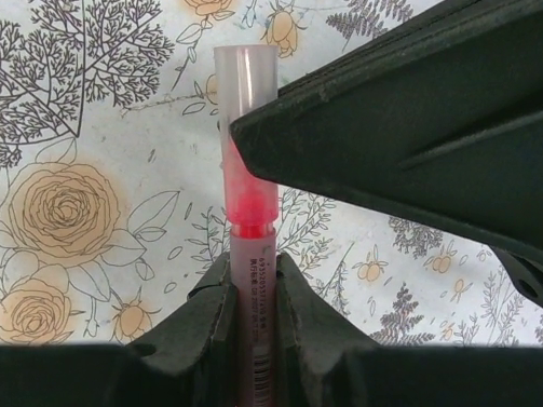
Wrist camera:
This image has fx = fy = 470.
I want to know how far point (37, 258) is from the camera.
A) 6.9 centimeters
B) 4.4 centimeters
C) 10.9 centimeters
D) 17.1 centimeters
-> D)
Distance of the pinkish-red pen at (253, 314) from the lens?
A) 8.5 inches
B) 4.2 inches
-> B)
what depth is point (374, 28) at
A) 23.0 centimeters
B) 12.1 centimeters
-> A)
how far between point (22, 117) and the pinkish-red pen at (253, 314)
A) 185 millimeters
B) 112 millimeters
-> B)
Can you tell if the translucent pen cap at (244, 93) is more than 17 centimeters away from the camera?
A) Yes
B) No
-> B)
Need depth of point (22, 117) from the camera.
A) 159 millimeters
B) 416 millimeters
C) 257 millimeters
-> A)
